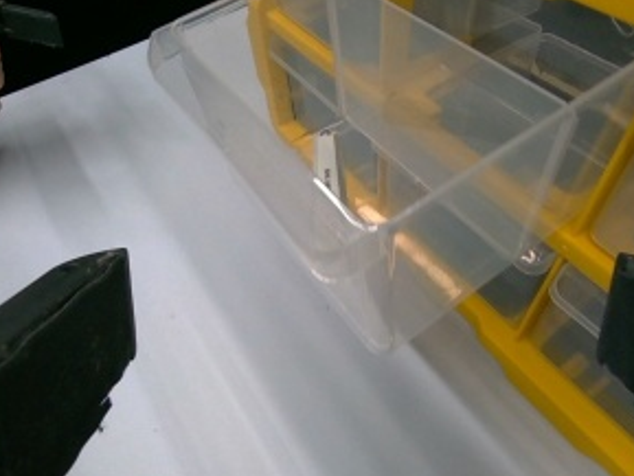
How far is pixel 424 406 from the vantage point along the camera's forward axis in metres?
0.271

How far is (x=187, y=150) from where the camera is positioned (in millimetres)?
418

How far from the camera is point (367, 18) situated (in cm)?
18.0

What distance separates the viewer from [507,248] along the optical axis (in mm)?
168

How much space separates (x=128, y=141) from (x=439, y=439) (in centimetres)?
35.5

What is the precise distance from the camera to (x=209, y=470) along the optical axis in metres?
0.261

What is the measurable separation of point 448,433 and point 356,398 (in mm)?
53

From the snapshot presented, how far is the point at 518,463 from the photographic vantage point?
0.816ft

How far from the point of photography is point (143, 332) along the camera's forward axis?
12.39 inches

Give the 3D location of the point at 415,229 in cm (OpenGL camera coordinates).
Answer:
(2.6, 0.2, -12.5)

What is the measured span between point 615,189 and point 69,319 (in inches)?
6.98

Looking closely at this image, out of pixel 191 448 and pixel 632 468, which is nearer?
pixel 632 468

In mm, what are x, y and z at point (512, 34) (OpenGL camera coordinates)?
(76, 79, -183)

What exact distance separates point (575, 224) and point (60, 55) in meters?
0.570

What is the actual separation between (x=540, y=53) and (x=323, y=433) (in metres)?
0.215

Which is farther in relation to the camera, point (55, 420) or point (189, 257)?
point (189, 257)

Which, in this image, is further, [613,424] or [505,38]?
[613,424]

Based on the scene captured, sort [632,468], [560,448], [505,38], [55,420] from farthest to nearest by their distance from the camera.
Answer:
[560,448] > [632,468] > [505,38] > [55,420]

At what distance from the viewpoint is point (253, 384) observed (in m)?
0.287

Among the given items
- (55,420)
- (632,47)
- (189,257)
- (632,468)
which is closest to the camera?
(55,420)

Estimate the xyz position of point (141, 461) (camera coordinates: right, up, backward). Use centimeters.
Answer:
(-9.8, -12.5, -26.7)

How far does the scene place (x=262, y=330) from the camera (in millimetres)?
308

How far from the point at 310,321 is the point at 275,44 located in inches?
6.95
